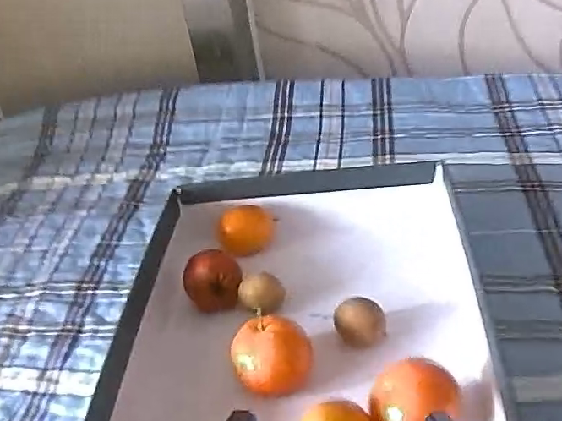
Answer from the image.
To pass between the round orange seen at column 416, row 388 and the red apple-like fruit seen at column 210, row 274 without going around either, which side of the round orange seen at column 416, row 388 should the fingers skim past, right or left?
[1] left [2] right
[1]
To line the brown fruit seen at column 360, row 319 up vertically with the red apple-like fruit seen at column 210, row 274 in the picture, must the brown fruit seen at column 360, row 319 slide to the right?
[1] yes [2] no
[2]
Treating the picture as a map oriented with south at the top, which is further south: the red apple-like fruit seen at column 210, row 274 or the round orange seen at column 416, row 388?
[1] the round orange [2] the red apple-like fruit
[2]
